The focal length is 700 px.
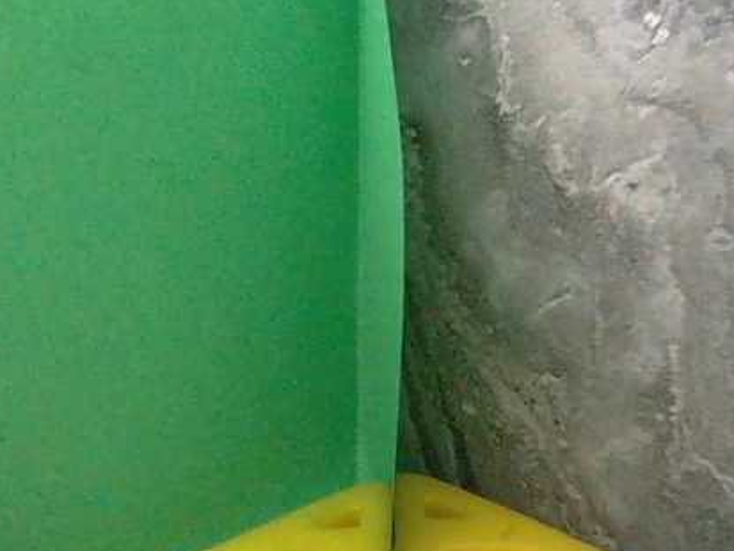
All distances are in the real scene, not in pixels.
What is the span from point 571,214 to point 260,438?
0.047 metres

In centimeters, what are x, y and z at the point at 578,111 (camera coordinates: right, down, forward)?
(2.3, -1.8, 7.4)

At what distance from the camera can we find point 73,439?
8.4cm

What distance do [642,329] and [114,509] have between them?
0.217ft

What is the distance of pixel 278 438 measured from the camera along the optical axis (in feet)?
0.293

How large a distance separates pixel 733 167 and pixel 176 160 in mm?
58

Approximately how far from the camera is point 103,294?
80 mm

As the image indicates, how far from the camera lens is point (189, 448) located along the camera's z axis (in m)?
0.087

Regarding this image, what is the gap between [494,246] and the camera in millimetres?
85

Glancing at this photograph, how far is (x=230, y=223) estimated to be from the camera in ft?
0.266

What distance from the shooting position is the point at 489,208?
85 millimetres

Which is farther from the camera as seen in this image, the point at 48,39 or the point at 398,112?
the point at 398,112

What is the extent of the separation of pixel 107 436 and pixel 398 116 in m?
0.054

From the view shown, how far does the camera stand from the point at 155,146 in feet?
0.252

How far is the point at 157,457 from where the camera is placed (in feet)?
0.283

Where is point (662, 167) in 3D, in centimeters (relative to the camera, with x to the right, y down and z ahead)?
(3.0, -1.1, 6.9)

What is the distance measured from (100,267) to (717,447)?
6.9 centimetres

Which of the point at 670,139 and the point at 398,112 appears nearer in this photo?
the point at 670,139

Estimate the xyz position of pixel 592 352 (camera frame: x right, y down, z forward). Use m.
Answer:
(0.025, 0.009, 0.078)

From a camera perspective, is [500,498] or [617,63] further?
[500,498]
